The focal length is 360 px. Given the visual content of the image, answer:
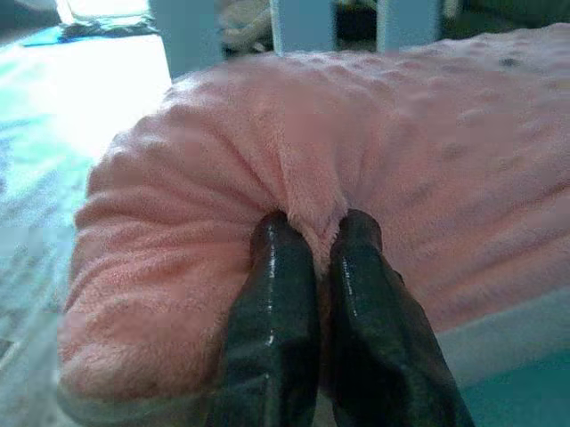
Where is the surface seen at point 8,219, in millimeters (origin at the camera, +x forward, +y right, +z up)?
(728, -569, -5)

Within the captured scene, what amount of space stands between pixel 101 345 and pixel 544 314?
0.10 metres

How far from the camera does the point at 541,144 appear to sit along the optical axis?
0.12 metres

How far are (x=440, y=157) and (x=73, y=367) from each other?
0.375 feet

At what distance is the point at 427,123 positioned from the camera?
0.13 metres

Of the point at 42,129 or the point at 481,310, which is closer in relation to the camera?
the point at 481,310

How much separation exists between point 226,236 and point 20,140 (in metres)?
1.15

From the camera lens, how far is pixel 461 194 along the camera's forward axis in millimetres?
108

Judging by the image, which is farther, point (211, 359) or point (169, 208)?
point (169, 208)

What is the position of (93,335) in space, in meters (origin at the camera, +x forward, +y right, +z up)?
(0.072, -0.039, -0.024)

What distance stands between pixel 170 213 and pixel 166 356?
4.9 cm

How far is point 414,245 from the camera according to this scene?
0.10 m

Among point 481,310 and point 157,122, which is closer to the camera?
point 481,310

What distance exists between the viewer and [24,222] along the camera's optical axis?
718mm

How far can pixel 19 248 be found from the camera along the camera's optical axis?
2.163ft

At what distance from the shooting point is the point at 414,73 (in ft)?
0.58

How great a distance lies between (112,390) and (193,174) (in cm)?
6.2

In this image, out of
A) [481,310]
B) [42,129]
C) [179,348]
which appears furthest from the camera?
[42,129]

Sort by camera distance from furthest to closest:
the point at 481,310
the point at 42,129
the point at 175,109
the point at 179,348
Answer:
the point at 42,129 > the point at 175,109 > the point at 481,310 > the point at 179,348

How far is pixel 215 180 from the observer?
0.352ft

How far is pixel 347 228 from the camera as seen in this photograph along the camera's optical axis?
0.08 metres

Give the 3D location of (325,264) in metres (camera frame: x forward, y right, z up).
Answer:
(0.078, 0.008, -0.010)
